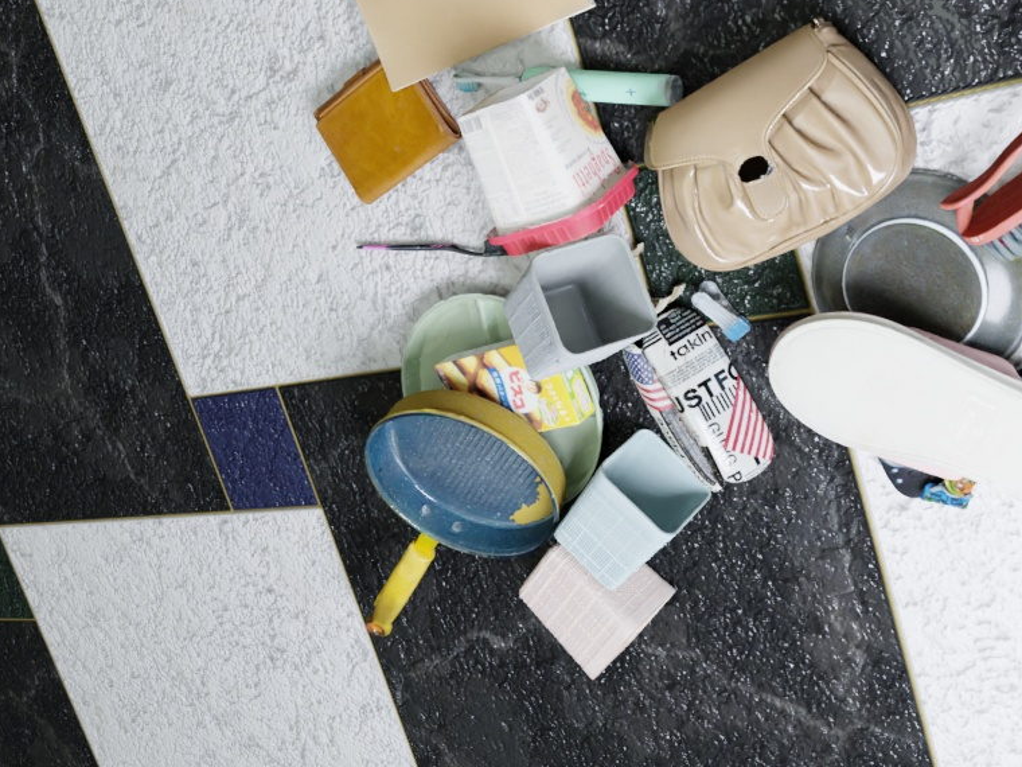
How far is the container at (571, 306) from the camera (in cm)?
104.5
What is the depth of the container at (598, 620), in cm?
118.6
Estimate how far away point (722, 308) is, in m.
1.047
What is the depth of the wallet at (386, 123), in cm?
115.4
